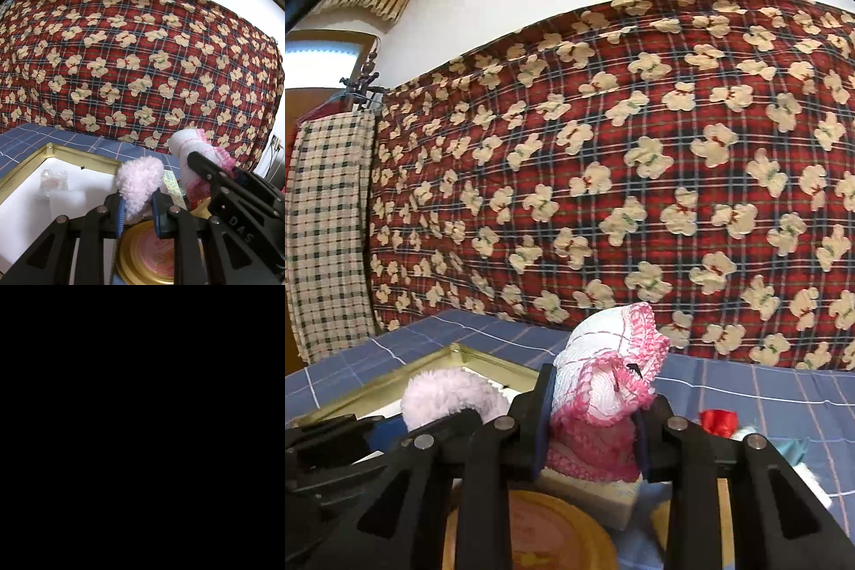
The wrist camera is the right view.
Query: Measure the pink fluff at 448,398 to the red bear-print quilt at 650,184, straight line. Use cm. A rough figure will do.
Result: Approximately 39 cm.
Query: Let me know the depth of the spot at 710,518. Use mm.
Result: The spot at 710,518 sits about 35 mm away.
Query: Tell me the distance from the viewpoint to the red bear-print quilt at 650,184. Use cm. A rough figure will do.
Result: Close to 39 cm.
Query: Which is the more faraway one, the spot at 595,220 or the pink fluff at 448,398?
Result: The spot at 595,220 lies farther out.
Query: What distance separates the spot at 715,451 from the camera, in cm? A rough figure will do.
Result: Roughly 6 cm.
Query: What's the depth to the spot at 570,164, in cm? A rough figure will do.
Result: The depth is 44 cm.
